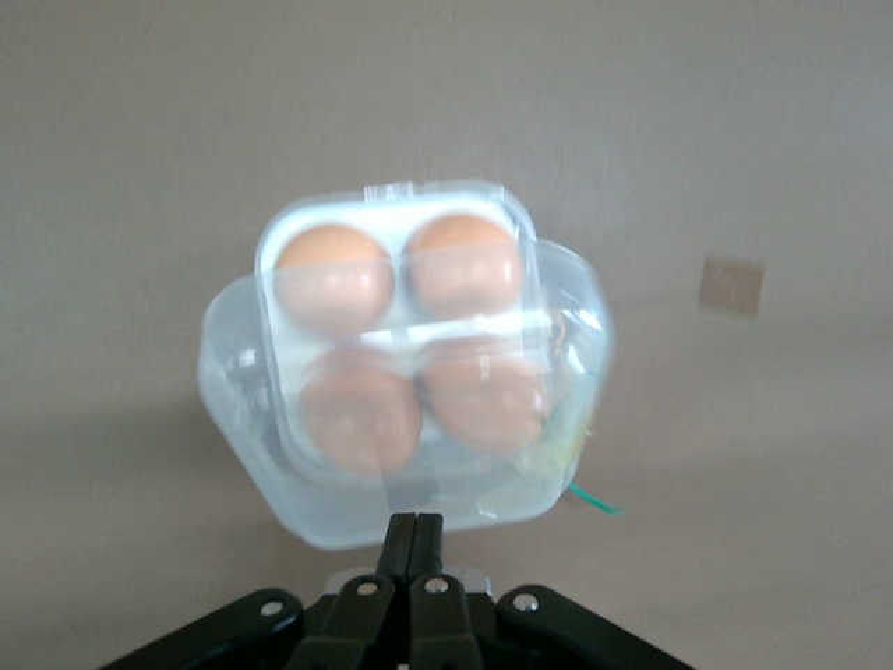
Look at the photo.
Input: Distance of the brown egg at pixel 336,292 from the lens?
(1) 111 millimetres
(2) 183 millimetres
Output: (2)
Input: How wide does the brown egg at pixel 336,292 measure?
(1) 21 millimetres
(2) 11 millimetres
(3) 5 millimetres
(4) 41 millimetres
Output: (4)
